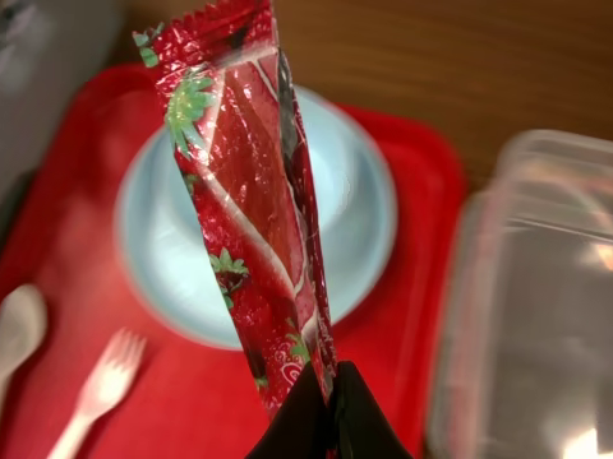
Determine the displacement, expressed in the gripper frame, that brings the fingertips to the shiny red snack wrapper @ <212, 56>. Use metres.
left by 0.021 meters; up by 0.068 meters; forward by 0.007 meters
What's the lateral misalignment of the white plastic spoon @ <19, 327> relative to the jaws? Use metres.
left by 0.204 meters
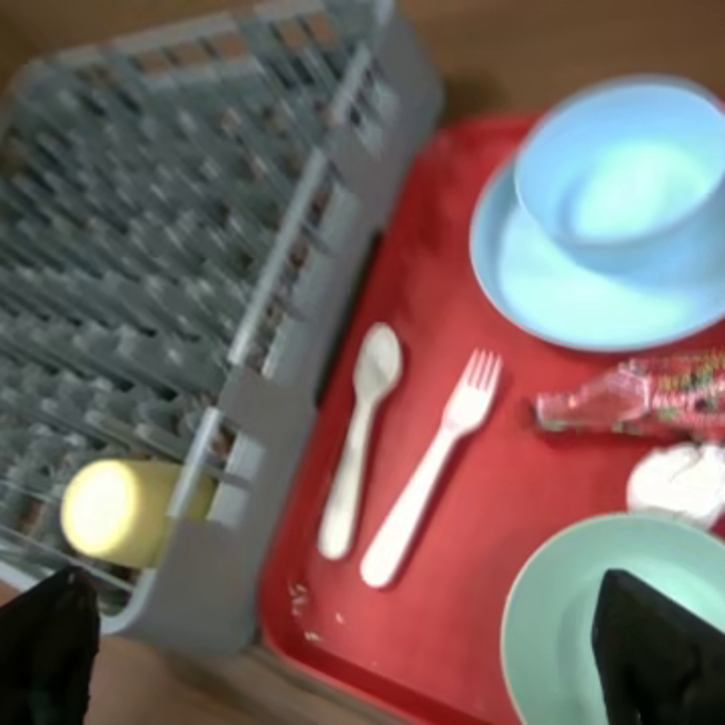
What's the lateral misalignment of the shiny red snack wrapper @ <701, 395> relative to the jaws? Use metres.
right by 0.191 meters
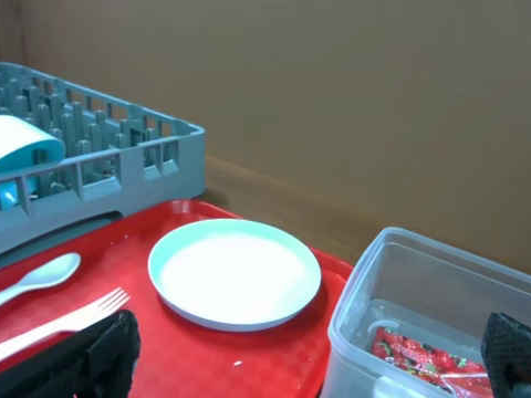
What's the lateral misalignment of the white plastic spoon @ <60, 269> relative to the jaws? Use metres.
left by 0.244 meters
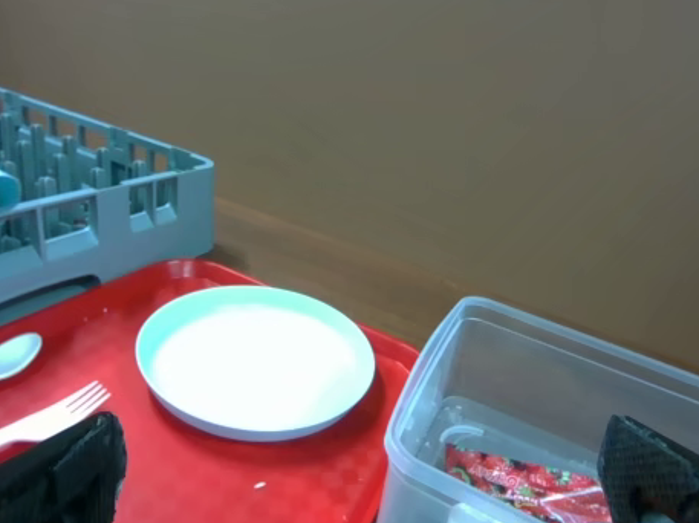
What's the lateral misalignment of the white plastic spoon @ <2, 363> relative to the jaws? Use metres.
left by 0.248 meters
